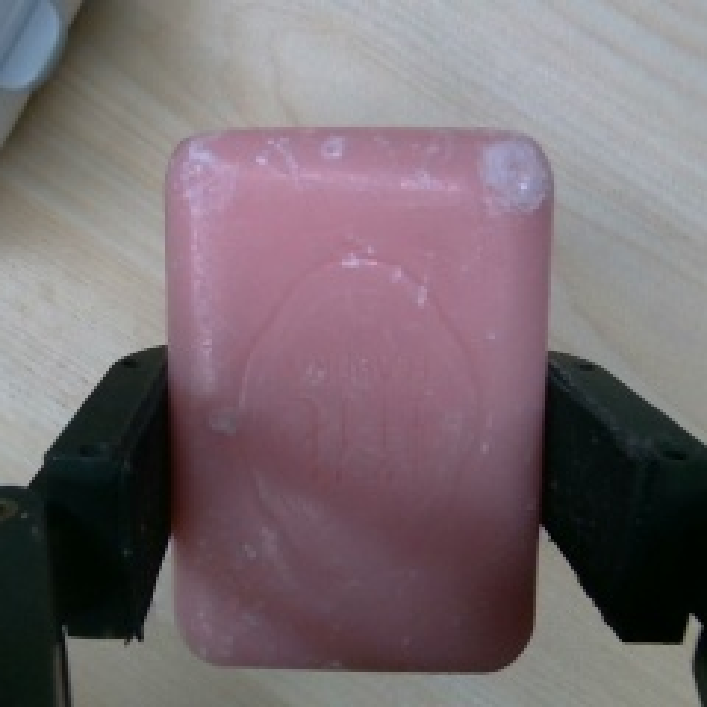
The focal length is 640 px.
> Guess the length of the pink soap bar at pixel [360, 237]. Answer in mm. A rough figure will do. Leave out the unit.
71
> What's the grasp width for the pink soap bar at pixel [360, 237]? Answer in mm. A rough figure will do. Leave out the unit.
49
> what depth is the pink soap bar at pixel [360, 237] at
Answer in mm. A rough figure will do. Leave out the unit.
80
